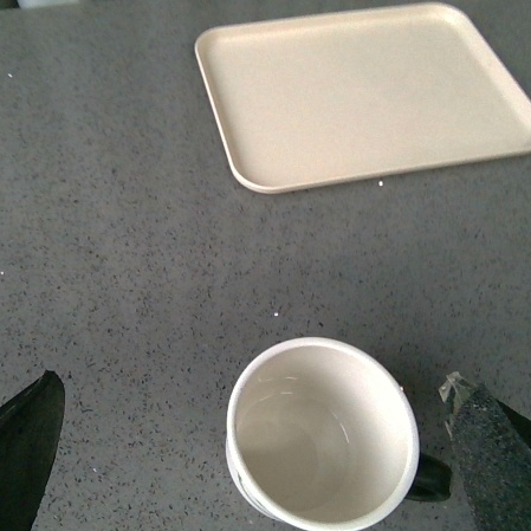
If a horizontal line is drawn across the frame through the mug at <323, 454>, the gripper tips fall above it.
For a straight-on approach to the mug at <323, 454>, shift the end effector 66 millimeters right and 173 millimeters down.
